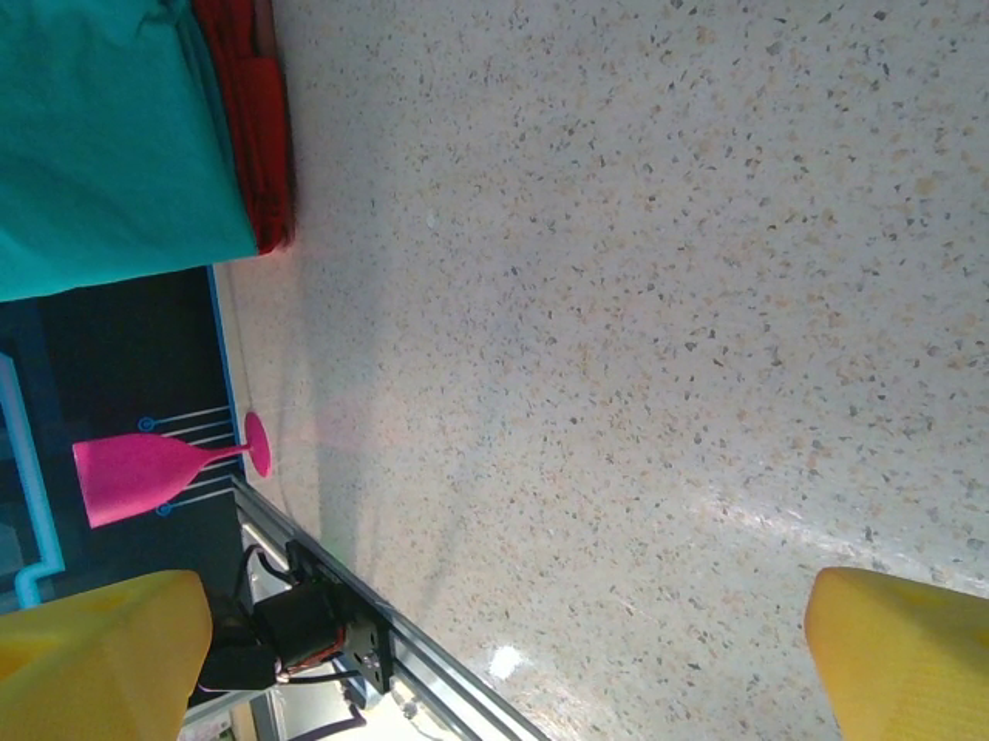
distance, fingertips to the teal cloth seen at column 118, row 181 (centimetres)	42.6
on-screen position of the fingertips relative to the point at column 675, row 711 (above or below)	above
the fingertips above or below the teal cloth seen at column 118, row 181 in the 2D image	below
